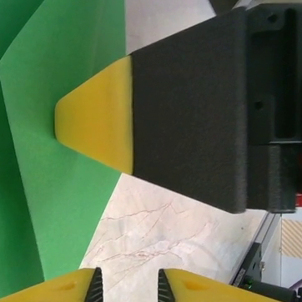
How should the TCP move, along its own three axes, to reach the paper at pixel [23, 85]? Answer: Left by 39 millimetres, up by 45 millimetres, forward by 52 millimetres
